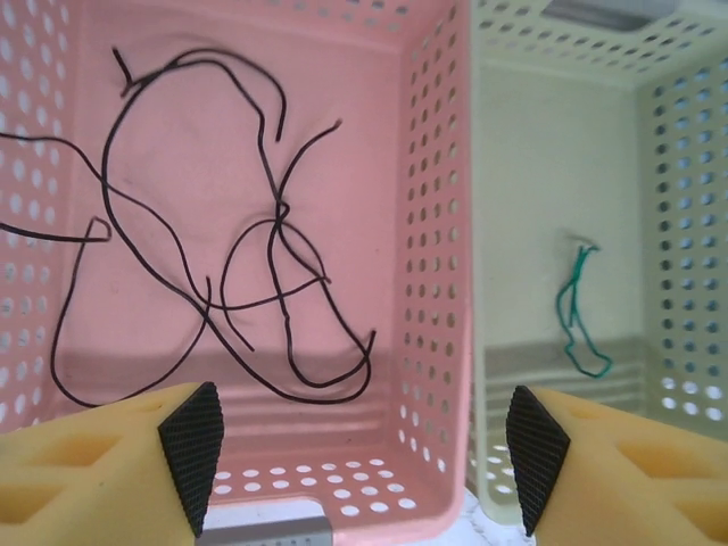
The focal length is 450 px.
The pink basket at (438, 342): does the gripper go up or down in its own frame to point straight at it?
down
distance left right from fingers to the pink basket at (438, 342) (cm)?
3.8 centimeters right
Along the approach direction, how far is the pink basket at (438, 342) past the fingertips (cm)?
12.2 centimeters
